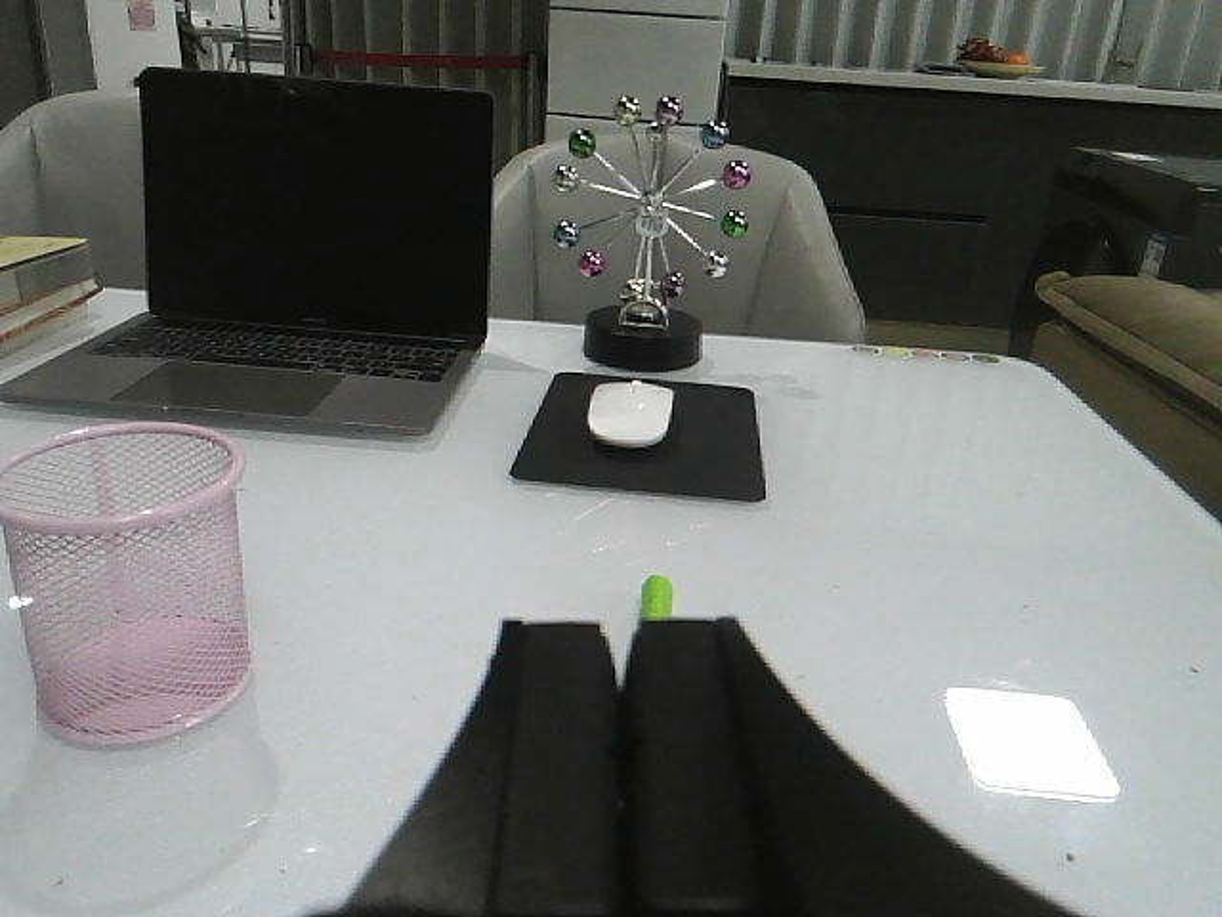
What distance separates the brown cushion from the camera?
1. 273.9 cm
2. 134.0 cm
2
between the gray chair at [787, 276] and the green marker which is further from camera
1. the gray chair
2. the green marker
1
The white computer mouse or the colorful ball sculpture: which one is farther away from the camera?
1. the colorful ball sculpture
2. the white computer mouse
1
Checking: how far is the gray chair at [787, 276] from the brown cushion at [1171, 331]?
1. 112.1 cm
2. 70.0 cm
2
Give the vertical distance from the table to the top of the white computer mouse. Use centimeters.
2.6 cm
